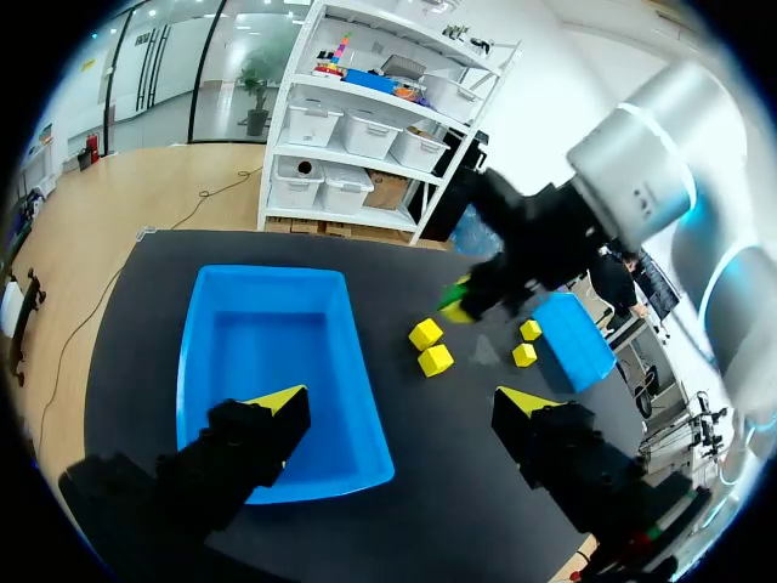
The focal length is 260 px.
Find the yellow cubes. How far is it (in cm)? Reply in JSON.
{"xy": [425, 333], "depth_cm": 34.3}
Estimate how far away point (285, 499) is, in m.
0.122
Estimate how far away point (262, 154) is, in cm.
200.8
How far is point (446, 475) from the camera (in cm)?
24.1
